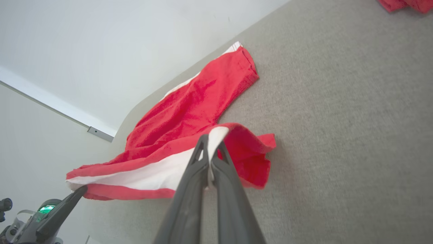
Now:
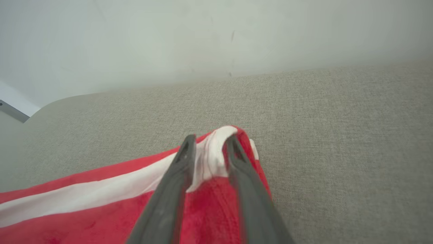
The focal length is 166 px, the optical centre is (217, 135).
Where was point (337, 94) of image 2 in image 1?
[265, 28]
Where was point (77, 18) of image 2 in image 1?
[138, 53]
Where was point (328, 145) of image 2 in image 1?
[259, 43]
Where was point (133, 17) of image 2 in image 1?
[169, 41]
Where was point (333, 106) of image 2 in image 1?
[263, 32]
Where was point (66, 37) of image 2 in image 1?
[131, 68]
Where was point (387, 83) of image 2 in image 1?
[284, 16]
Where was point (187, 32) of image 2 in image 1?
[199, 38]
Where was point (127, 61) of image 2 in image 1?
[168, 70]
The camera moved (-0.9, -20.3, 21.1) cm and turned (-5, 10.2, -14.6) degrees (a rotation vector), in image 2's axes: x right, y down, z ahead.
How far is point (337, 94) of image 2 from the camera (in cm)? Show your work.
Same point in image 1: (265, 28)
Lens distortion: small
Without the rotation = (265, 28) rotated by (5, -10.2, 14.6) degrees = (263, 25)
Disparity in x = 263 − 337 = -74 px
Pixels from centre = 263 − 217 = 46 px
Depth = (focal length × move right − pixels from centre × move ahead) ÷ disparity = (166 × (-0.9) − 46 × 21.1) ÷ (-74) = (-149.4 − 970.6) ÷ (-74) = -1120 ÷ (-74) = 15.1 cm
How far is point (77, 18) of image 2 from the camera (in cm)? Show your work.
Same point in image 1: (138, 53)
Lens distortion: too large to triangulate
Estimated depth ≈ 36.8 cm
